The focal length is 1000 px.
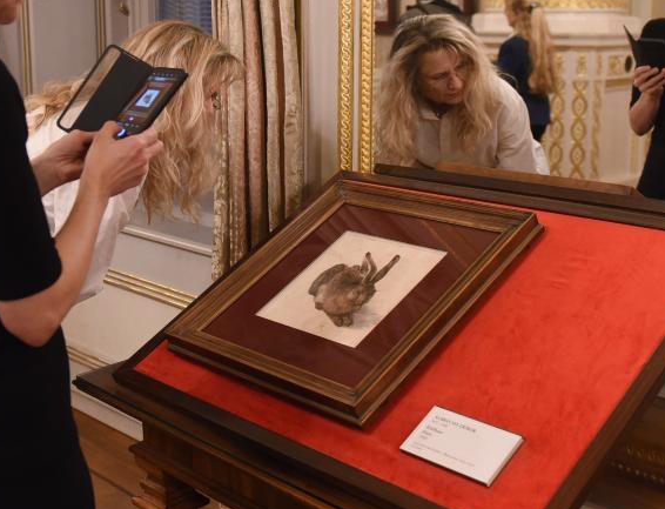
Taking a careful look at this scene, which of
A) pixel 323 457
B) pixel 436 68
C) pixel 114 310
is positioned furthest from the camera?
pixel 114 310

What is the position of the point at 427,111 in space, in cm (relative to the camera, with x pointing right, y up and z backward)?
(23, 35, -243)

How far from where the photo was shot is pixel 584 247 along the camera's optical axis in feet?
6.38

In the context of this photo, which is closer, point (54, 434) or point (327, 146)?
point (54, 434)

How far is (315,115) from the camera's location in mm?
2704

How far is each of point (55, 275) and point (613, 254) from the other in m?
1.06

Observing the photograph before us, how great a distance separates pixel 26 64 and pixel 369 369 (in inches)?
117

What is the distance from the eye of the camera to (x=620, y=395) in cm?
161

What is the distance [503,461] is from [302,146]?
1328 millimetres

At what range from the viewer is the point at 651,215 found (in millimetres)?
1974

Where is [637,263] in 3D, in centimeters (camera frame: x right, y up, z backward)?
(55, -2, -186)

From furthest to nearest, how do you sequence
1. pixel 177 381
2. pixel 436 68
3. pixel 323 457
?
pixel 436 68, pixel 177 381, pixel 323 457

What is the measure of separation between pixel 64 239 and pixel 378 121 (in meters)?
1.23

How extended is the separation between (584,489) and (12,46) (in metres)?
3.45

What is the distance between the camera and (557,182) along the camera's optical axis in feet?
7.21

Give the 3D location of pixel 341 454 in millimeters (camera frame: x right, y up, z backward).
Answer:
(13, -327, -1667)

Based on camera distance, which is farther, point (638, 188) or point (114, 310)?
point (114, 310)

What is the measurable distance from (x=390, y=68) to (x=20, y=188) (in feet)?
4.54

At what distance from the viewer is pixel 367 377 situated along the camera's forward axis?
1.75 metres

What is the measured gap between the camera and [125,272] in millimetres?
3815

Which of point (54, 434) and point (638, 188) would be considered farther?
point (638, 188)

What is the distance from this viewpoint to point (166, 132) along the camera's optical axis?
7.48 ft

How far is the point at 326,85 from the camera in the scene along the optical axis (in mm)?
2654
